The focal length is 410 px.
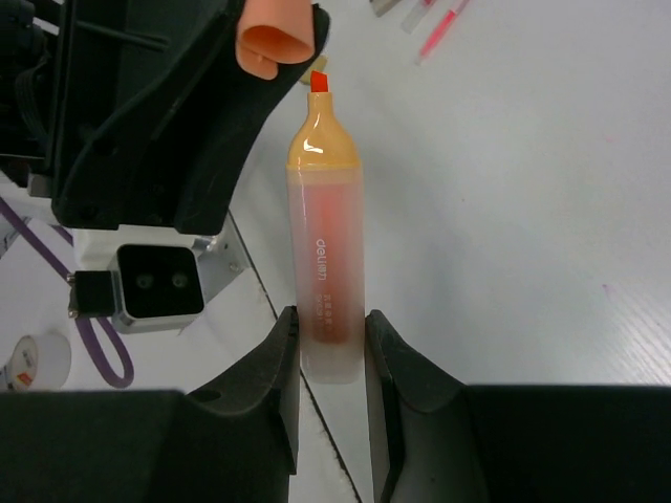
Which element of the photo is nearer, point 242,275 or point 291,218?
point 291,218

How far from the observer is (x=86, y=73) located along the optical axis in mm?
150

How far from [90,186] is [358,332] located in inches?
4.56

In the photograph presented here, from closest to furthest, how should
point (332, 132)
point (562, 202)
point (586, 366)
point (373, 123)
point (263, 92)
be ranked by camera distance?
point (332, 132), point (263, 92), point (586, 366), point (562, 202), point (373, 123)

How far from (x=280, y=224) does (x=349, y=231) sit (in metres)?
0.33

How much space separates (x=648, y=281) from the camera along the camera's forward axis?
0.27 m

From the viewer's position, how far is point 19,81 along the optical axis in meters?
0.20

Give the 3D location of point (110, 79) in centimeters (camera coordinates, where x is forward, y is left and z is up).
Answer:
(15.5, 8.7, 6.7)

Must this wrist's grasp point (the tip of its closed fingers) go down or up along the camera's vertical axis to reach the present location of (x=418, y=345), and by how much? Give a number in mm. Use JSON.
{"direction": "down", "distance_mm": 54}

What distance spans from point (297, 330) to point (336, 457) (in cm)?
29.7

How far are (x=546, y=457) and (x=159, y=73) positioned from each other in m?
0.15

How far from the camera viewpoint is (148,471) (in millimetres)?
34

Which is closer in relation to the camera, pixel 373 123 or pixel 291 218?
pixel 291 218

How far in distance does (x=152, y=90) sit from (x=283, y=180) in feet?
1.07

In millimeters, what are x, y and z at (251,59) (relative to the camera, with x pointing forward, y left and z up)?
(120, 26, 57)

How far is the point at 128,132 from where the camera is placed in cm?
14.7

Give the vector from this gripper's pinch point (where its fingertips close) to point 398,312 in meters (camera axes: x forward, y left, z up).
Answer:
(0.214, -0.053, -0.028)

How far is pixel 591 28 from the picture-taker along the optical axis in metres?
0.32

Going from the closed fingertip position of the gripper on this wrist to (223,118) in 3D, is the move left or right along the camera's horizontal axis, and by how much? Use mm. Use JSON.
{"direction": "left", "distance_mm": 44}

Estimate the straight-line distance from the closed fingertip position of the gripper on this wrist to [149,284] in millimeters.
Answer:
110

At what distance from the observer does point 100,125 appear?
0.16 metres

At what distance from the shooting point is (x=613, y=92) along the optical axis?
30.2cm

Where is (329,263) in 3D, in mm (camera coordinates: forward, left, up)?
(128, 3, -3)

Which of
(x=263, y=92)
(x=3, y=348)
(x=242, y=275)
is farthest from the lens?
(x=3, y=348)

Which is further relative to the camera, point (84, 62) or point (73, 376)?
point (73, 376)

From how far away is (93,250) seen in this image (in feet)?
0.65

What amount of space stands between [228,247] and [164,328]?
0.872ft
